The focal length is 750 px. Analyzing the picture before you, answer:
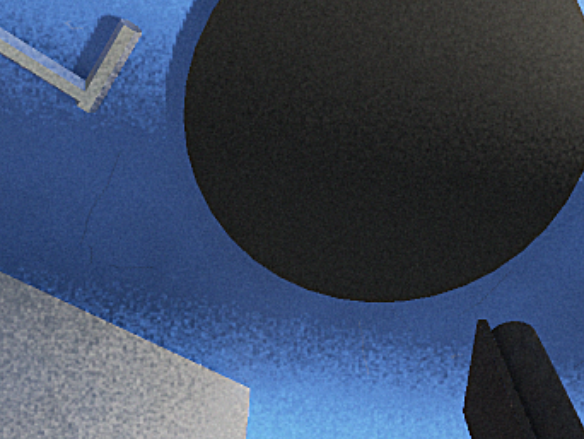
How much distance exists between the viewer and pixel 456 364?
0.708 ft

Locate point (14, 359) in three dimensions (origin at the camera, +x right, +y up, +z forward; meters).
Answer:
(-0.067, -0.034, 0.180)

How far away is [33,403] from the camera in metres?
0.172

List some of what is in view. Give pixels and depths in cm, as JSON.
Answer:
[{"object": "coaster", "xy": [391, 101], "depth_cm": 17.7}, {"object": "bin", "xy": [60, 436], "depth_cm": 16.9}, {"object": "hex key", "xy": [4, 40], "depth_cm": 17.1}]

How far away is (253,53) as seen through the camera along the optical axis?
173 millimetres

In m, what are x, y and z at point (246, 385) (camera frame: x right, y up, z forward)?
(-0.013, -0.049, 0.220)

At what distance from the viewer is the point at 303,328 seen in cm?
21.1

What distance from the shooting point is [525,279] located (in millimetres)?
203

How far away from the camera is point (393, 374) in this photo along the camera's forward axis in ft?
0.714

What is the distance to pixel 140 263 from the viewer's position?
20.2 centimetres

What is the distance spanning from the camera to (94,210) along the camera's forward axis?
0.640 feet
